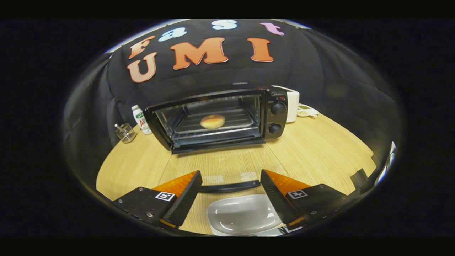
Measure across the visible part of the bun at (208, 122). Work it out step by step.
True size ~ 7.1 cm
Edges: (200, 122), (224, 122)
Apparent size = 224 - 200 = 24 px
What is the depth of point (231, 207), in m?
0.189
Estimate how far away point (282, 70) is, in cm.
66.8
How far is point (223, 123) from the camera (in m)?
0.339
